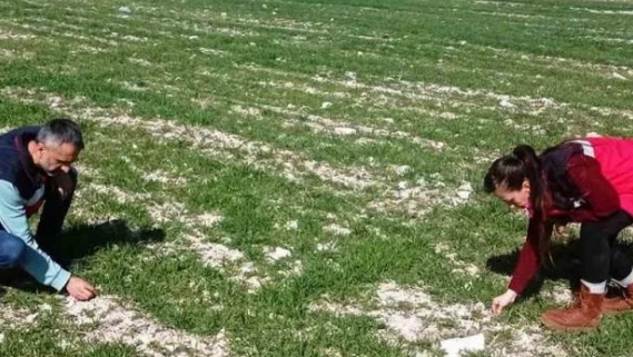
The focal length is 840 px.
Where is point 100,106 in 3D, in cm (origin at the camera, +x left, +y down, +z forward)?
(306, -102, 1201)

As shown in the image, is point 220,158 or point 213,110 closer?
point 220,158

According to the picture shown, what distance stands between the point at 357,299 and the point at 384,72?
10055 mm

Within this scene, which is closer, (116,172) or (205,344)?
(205,344)

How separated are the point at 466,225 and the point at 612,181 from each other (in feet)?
7.69

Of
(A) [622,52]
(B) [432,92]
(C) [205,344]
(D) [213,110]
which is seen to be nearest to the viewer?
(C) [205,344]

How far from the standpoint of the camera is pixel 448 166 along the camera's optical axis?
971 centimetres

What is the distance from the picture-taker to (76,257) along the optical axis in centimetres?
670

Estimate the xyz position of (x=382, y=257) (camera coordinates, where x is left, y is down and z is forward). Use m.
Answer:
(-0.54, 0.65, 6.83)

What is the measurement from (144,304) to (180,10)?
19543mm

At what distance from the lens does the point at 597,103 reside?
13.8 m

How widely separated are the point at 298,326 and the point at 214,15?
19.5 metres

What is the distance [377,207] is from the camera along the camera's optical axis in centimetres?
825

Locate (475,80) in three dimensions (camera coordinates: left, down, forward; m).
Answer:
(-2.89, -1.77, 15.50)

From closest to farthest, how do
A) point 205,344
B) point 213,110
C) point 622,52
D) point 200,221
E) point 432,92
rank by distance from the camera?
point 205,344 < point 200,221 < point 213,110 < point 432,92 < point 622,52

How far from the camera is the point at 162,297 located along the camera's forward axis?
19.8 feet

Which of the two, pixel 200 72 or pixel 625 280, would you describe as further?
pixel 200 72

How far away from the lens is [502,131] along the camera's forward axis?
1154cm

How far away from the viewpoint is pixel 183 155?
31.7 feet

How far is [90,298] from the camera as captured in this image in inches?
234

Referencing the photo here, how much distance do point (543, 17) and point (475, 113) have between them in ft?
51.8

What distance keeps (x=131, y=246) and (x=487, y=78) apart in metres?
10.2

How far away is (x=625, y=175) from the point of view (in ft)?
18.2
